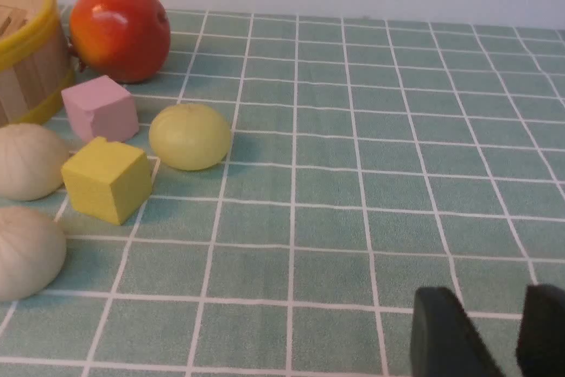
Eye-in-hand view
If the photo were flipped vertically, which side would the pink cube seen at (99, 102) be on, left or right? left
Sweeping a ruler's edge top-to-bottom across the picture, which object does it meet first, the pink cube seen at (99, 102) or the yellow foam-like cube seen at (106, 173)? the pink cube
